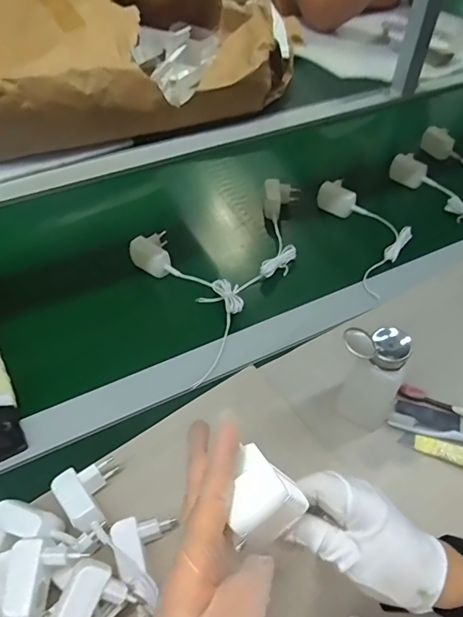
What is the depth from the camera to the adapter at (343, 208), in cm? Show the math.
Edge pixels: (316, 196), (400, 254)
Physical size across the view: about 15.6 cm
Size in pixels = sqrt((400 - 316)^2 + (254 - 196)^2) = 102 px
Focal length: about 450 px
Depth = focal length * physical size / size in pixels = 450 * 15.6 / 102 = 68.8 cm
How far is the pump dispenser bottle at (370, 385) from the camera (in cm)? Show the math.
Edge pixels: (381, 327), (372, 431)
Physical size across the view: about 10.9 cm
Size in pixels = sqrt((381 - 372)^2 + (431 - 327)^2) = 104 px
Depth = focal length * physical size / size in pixels = 450 * 10.9 / 104 = 47.2 cm
